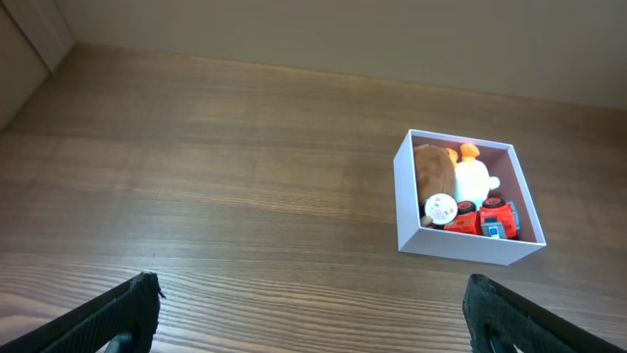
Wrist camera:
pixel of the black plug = black plug not found
